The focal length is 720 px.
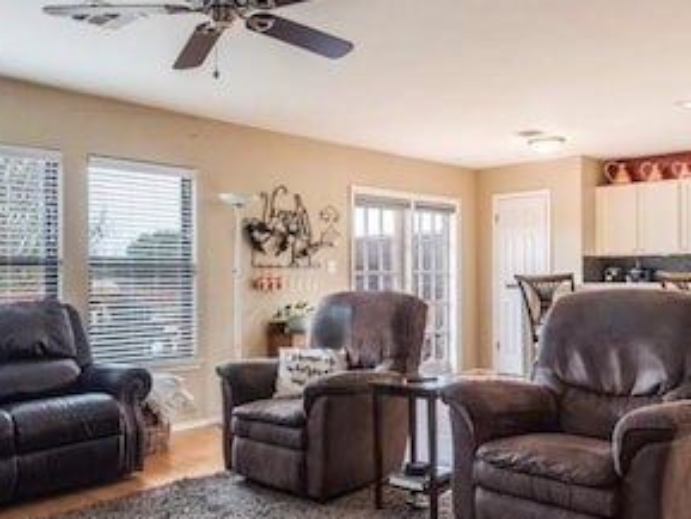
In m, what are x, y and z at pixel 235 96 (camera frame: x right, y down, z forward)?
(-0.78, -1.14, 5.07)

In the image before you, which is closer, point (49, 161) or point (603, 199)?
point (49, 161)

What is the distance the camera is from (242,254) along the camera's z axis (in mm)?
5972

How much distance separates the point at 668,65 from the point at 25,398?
14.0 feet

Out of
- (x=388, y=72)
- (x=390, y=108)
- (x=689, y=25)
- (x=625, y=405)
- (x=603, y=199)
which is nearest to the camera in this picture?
(x=625, y=405)

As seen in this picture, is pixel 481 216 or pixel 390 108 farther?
pixel 481 216

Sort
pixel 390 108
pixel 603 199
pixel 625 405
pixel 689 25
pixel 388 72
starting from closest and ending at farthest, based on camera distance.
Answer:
pixel 625 405 → pixel 689 25 → pixel 388 72 → pixel 390 108 → pixel 603 199

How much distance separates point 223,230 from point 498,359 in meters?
3.96

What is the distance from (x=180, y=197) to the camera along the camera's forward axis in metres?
5.60

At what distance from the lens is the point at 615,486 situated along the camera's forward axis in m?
2.60

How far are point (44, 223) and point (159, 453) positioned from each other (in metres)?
1.71

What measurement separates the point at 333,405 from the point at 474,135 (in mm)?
3619

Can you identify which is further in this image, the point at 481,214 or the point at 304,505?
the point at 481,214

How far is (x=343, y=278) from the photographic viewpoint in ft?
22.7

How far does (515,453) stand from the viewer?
9.39 feet

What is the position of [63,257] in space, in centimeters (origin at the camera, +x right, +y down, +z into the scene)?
(-192, -1, 484)

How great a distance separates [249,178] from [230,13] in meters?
3.35

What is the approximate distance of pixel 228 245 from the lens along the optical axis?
231 inches

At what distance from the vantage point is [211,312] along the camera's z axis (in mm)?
5723

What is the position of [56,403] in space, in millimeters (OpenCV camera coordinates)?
(-1554, 770, 3825)

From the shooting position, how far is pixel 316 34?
293cm

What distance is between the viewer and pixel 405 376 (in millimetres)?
3827

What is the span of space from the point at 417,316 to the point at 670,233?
4.43 meters
